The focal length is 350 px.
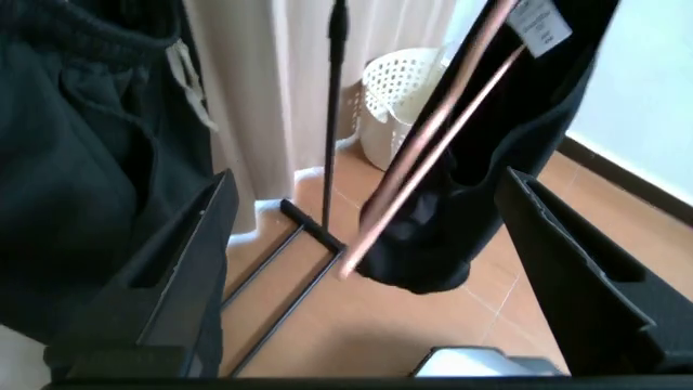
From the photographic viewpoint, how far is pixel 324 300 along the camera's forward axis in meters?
1.133

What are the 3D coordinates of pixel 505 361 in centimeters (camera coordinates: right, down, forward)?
(39.1, 40.2, 83.8)

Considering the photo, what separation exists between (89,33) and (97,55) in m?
0.019

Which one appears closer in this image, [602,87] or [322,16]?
[322,16]

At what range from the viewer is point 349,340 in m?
1.072

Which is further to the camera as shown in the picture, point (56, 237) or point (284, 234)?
point (284, 234)

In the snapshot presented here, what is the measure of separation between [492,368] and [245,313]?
2.340 ft

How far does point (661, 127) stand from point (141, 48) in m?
1.626

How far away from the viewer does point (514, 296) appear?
1.181 m

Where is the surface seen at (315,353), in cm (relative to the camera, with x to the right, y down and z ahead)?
(-8.3, 47.5, 104.7)

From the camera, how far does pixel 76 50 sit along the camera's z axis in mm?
188

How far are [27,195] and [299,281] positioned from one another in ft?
3.364

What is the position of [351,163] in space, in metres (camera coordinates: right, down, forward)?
(0.033, -0.131, 1.441)

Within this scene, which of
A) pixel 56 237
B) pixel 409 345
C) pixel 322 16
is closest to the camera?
pixel 56 237

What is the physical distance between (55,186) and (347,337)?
3.321ft

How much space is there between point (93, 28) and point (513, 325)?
1.275 meters

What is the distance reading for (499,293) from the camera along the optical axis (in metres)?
1.182

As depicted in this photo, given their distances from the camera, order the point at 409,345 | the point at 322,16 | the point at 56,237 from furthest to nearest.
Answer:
the point at 409,345 → the point at 322,16 → the point at 56,237

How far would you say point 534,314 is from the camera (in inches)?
45.29

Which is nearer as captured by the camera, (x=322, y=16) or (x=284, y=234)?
(x=322, y=16)

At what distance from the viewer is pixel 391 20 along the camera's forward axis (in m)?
1.114

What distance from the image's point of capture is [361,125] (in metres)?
1.345

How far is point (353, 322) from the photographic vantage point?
1.102 metres
